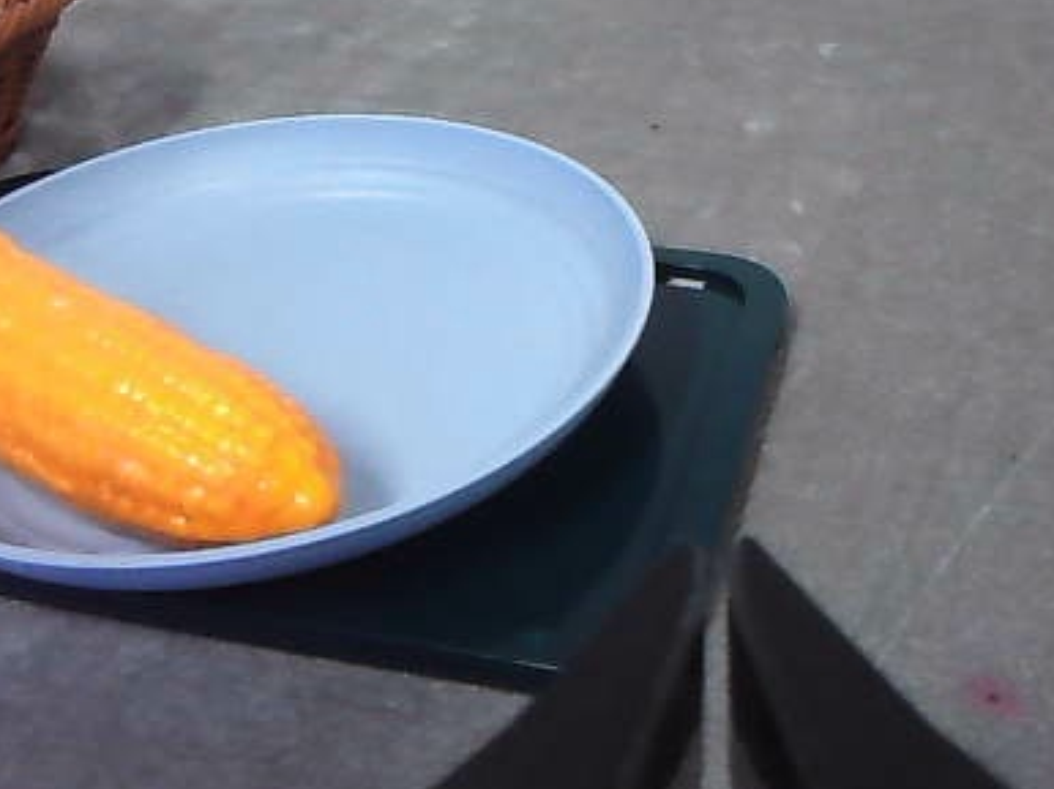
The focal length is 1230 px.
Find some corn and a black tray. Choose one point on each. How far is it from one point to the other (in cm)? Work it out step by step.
Corn: at (53, 378), depth ≈ 26.4 cm
Black tray: at (484, 599), depth ≈ 26.9 cm
Difference in the image plane ≈ 10.3 cm
Depth difference = 26.9 - 26.4 = 0.5 cm
Total distance = √(difference in the image plane² + depth difference²) = √(10.3² + 0.5²) = 10.3 cm
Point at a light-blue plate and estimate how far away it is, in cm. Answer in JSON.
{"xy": [435, 282], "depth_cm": 36.5}
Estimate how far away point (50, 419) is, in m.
0.261
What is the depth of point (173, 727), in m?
0.247
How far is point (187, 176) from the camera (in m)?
0.386
